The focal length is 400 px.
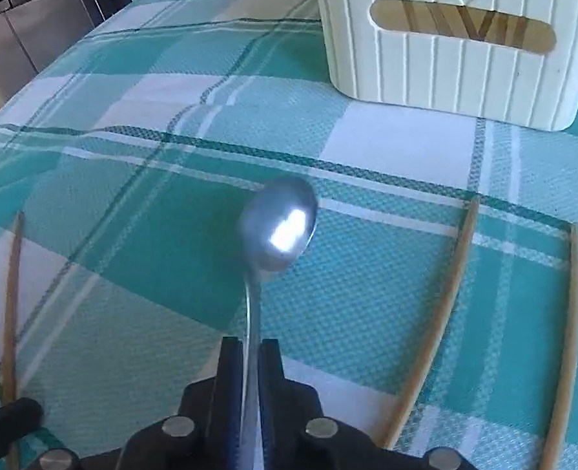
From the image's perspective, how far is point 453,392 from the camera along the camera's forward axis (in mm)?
121

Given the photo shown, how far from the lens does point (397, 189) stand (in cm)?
17.9

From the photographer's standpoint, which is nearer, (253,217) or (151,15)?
(253,217)

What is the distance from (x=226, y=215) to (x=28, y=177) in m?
0.168

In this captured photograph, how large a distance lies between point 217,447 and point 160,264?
0.117 metres

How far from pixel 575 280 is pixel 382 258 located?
0.287 feet

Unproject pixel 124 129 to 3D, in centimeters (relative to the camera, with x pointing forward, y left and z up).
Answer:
(24.6, 11.0, 7.2)

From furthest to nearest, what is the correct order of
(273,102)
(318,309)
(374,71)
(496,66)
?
(273,102)
(374,71)
(496,66)
(318,309)

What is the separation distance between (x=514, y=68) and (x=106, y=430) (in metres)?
0.251

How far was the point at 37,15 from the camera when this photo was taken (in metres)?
0.801

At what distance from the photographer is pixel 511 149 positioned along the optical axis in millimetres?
184

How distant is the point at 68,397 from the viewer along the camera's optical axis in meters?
0.139

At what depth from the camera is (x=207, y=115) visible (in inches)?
9.37

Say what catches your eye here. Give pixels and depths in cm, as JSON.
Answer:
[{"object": "cream utensil holder", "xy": [461, 10], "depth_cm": 15.5}, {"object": "teal checked tablecloth", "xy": [125, 184], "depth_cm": 21.1}, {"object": "metal spoon", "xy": [278, 226], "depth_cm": 15.5}]

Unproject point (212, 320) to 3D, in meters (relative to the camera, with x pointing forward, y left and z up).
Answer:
(0.154, 0.030, -0.034)

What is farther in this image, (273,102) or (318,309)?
(273,102)

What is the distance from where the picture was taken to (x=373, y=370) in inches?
5.19

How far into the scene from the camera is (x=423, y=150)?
0.629ft
